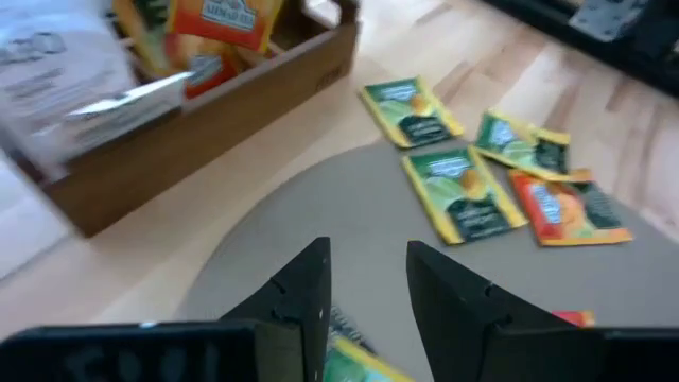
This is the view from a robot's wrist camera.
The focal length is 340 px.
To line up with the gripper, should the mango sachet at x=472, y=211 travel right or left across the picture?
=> left
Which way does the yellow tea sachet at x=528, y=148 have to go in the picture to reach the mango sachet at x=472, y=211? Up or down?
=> down
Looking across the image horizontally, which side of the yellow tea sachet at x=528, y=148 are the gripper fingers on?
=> left
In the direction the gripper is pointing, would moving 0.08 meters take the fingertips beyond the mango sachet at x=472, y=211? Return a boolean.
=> false
